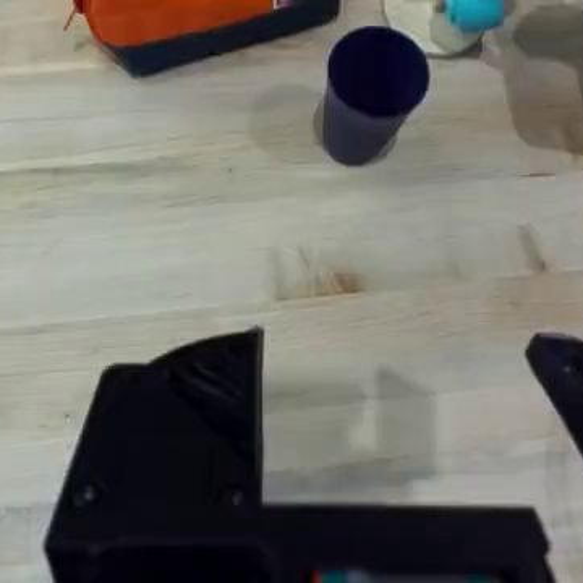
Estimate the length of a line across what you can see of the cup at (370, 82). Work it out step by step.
Actual size ≈ 11.1 cm
Edge pixels: (324, 149), (404, 35)
Size in pixels = √((404 − 324)² + (149 − 35)²) = 139 px
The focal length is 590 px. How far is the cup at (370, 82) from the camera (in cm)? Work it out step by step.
Depth = focal length × actual size / size in pixels = 590 × 11.1 / 139 = 47.1 cm
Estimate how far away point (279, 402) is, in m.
0.481
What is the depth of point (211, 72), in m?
0.540
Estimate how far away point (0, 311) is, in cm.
48.6
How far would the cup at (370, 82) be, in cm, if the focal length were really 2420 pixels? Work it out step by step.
Depth = focal length × actual size / size in pixels = 2420 × 11.1 / 139 = 193.3 cm
